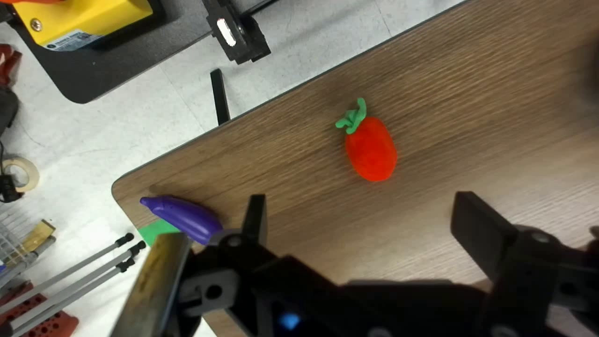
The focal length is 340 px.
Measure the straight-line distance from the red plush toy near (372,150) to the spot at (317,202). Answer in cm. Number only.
10.6
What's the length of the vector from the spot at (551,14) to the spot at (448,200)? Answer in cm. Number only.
19.3
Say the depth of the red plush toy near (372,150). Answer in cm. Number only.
28.8
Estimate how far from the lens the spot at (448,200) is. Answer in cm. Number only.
36.9
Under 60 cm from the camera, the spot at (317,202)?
yes
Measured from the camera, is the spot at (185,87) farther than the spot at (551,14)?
yes
